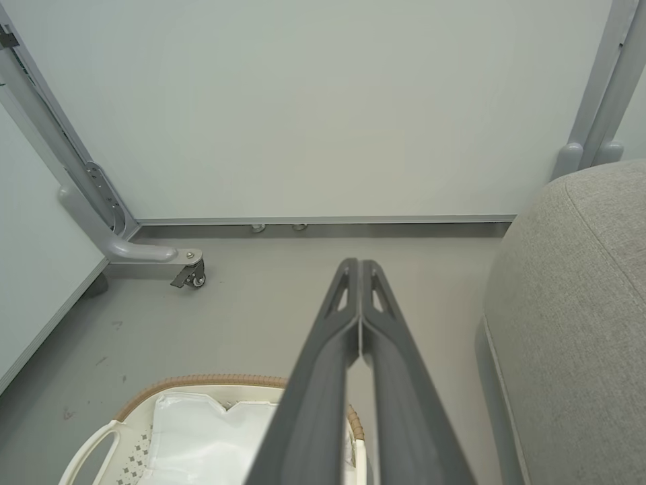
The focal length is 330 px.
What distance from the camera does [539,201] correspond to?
0.335 meters

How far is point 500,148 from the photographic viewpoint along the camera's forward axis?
1.829ft

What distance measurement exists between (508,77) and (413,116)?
0.504ft

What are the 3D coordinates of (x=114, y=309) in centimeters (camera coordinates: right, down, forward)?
(-44.3, 14.3, 72.7)

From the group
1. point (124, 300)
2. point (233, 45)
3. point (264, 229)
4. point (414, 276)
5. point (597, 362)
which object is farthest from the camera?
point (264, 229)

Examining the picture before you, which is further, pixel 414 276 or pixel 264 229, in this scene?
pixel 264 229

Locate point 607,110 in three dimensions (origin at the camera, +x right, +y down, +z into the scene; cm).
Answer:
(45.8, -21.4, 48.4)

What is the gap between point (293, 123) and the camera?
1.954 feet

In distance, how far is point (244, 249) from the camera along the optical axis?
806 millimetres

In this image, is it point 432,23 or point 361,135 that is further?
point 361,135

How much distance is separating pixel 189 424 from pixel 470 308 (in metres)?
0.479

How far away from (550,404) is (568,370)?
4.1 centimetres

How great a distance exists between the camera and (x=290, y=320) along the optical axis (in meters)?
0.629

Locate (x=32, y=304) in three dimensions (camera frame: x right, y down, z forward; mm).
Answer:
(-493, 106, 579)

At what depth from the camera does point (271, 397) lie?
16.03 inches

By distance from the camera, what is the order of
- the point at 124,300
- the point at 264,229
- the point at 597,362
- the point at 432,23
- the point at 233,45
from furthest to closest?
the point at 264,229, the point at 124,300, the point at 233,45, the point at 432,23, the point at 597,362

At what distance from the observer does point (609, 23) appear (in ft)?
1.354

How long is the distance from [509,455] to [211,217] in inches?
27.93

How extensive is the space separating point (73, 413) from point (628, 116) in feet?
3.401

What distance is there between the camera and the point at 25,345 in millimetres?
567

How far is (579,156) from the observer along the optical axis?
20.72 inches

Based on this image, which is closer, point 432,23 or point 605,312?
point 605,312

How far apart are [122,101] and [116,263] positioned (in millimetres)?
329
